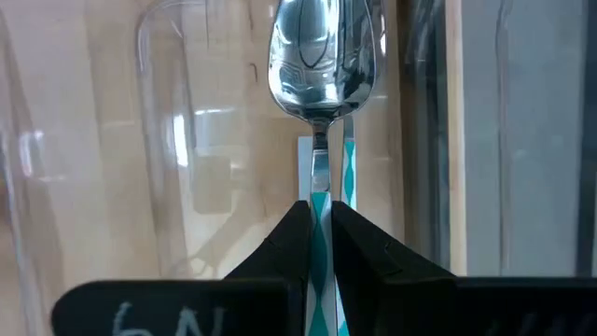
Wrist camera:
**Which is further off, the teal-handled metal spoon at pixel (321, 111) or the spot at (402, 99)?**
spot at (402, 99)

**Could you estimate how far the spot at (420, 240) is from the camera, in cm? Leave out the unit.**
19.1

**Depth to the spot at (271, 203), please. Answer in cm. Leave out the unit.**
19.2

